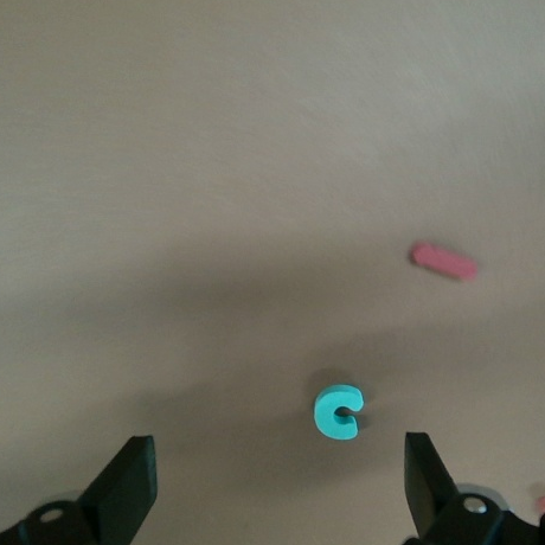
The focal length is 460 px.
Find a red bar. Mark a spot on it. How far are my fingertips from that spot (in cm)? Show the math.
Where the fingertips would meet: pixel (281, 447), depth ≈ 16.4 cm
Red bar: pixel (443, 261), depth ≈ 20.3 cm
Ahead = object depth - fingertip depth = 20.3 - 16.4 = 3.9 cm
Right of the fingertips ≈ 6.9 cm
Down from the fingertips ≈ -6.8 cm
Straight-line distance = √(ahead² + right² + down²) = √(3.9² + 6.9² + (-6.8)²) = 10.4 cm
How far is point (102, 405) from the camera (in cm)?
22.4
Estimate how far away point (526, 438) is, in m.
0.224
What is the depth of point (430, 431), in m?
0.224
